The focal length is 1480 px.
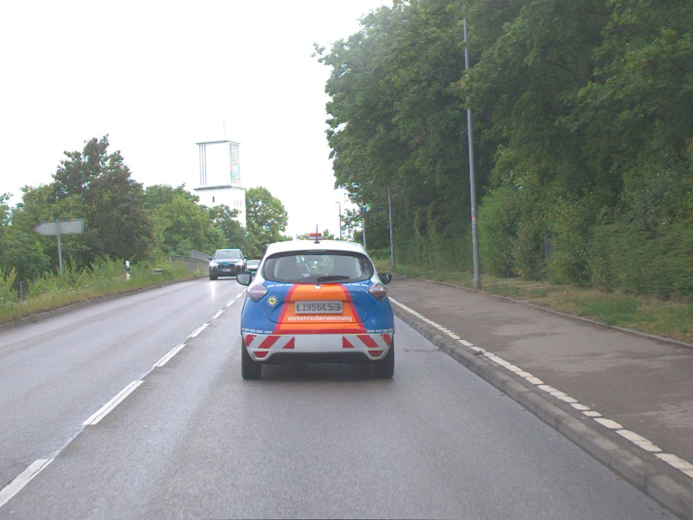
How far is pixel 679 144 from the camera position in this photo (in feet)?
88.7

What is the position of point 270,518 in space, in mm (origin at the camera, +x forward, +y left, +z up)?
(8206, 420, -1422)

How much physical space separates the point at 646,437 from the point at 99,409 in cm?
540

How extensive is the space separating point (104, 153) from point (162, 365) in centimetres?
4684

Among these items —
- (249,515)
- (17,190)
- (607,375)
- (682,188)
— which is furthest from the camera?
(17,190)

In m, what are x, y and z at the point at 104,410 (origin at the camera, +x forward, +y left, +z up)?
(13.46, 2.20, -1.36)

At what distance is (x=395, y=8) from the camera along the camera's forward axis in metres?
61.1

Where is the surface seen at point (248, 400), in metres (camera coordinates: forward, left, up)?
(14.67, 0.97, -1.38)

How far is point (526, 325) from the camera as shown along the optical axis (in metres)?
23.7

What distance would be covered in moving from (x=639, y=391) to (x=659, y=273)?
13553 mm

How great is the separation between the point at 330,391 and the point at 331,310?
839 millimetres

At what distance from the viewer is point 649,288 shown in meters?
27.5

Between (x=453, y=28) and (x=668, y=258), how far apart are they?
80.1 ft

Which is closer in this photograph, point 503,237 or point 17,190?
point 503,237

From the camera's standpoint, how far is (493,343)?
67.0 feet

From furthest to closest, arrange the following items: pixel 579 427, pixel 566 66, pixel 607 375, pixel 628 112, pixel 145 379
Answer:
pixel 566 66 > pixel 628 112 > pixel 145 379 > pixel 607 375 > pixel 579 427

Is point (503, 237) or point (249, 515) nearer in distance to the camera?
point (249, 515)

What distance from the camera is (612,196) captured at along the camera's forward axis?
33701 mm

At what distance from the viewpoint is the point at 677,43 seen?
927 inches

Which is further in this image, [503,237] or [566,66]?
[503,237]

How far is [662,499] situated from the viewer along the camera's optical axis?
8624 millimetres

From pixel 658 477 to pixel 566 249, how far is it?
24.0 m

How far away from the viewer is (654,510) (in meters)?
8.44
